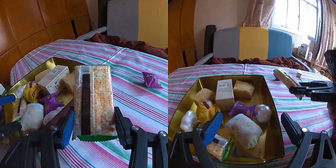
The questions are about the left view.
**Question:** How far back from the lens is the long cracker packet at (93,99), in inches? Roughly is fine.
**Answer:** 4

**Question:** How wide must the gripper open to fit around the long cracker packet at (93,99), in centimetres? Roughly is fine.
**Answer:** 5

